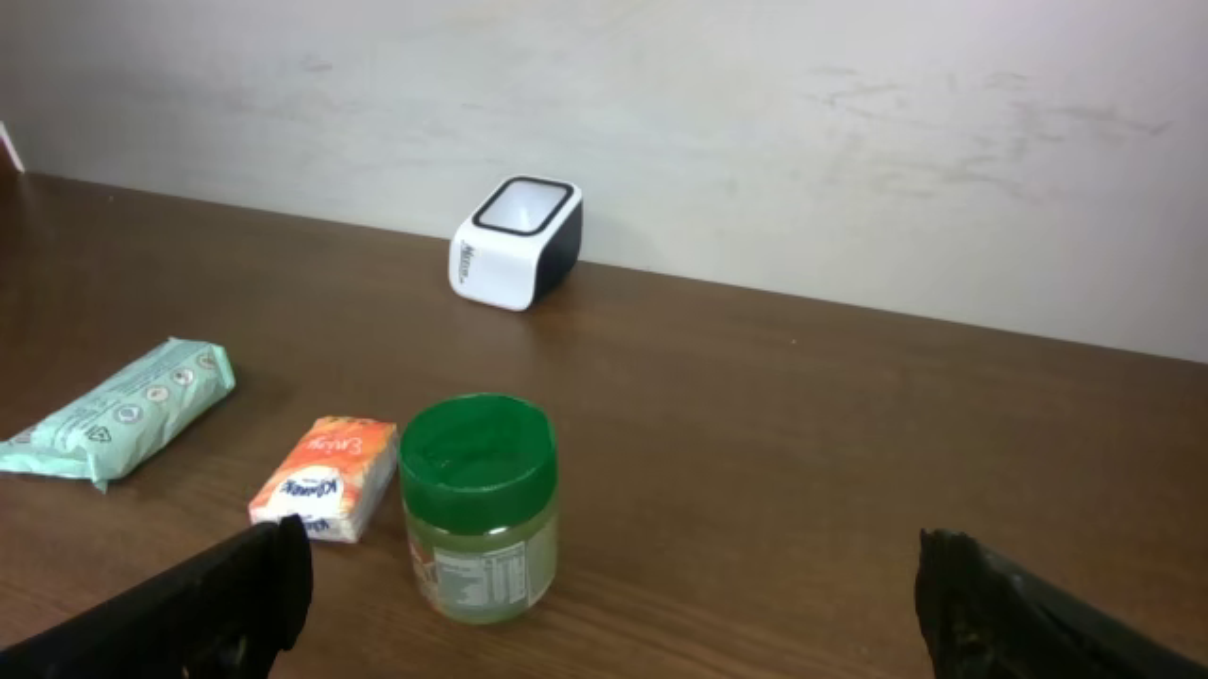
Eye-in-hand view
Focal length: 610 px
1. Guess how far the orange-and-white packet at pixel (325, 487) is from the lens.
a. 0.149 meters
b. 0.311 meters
b. 0.311 meters
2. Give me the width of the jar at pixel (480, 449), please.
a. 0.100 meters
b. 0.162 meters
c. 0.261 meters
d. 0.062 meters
d. 0.062 meters
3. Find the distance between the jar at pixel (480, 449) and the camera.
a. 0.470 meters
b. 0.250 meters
b. 0.250 meters
